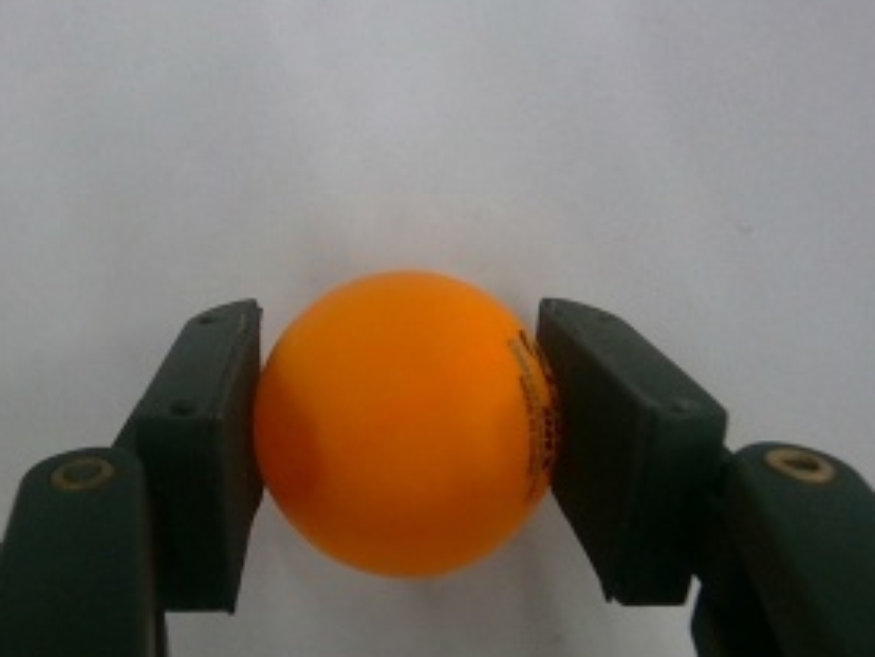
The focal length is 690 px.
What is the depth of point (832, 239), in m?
0.113
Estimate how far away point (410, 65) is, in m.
0.118
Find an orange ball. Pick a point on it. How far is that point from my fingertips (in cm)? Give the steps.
Where the fingertips would meet: pixel (405, 411), depth ≈ 11.2 cm
Orange ball: pixel (404, 404), depth ≈ 8.4 cm
Ahead = object depth - fingertip depth = 8.4 - 11.2 = -2.8 cm
Right of the fingertips ≈ -0.2 cm
Down from the fingertips ≈ -0.2 cm
Straight-line distance = sqrt(ahead^2 + right^2 + down^2) = sqrt((-2.8)^2 + (-0.2)^2 + (-0.2)^2) = 2.8 cm
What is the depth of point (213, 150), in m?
0.120
